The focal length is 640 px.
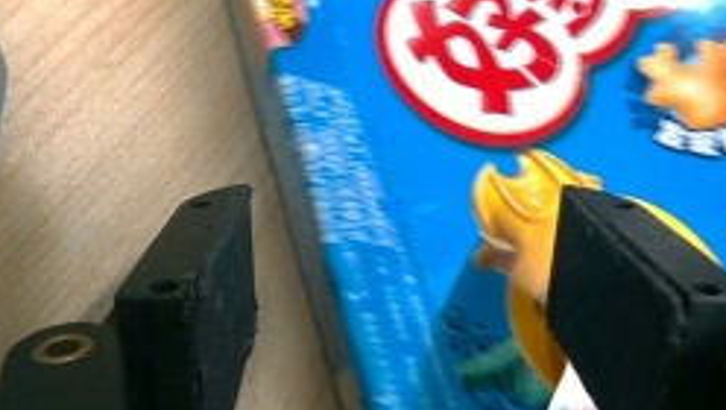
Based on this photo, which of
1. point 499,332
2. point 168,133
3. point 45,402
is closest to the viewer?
point 45,402

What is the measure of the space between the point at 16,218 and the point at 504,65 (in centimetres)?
9.5

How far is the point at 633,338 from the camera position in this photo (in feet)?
0.233

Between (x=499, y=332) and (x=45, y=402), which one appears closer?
(x=45, y=402)

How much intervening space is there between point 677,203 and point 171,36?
4.22 inches

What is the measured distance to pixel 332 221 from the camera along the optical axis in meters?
0.097

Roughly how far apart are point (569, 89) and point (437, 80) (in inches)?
1.14

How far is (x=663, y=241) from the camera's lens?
2.94 inches

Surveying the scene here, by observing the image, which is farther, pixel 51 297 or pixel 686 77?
pixel 686 77

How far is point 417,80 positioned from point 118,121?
5.7 cm

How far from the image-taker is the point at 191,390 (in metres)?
0.064

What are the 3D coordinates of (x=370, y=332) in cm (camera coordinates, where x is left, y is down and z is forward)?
(-0.1, 1.8, 9.1)

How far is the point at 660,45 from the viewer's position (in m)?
0.143

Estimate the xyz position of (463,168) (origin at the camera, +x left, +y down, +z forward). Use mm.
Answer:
(-18, -6, 115)

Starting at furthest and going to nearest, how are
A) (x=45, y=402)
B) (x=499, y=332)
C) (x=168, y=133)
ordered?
1. (x=168, y=133)
2. (x=499, y=332)
3. (x=45, y=402)

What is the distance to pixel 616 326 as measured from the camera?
0.075 metres

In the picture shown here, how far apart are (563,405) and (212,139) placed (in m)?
0.080

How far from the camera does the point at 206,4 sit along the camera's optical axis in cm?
14.0

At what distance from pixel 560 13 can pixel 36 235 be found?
0.115 m

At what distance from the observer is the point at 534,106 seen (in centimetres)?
12.7

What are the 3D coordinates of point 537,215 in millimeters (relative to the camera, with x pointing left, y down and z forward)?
(-31, 2, 113)

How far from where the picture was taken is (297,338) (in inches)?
4.40
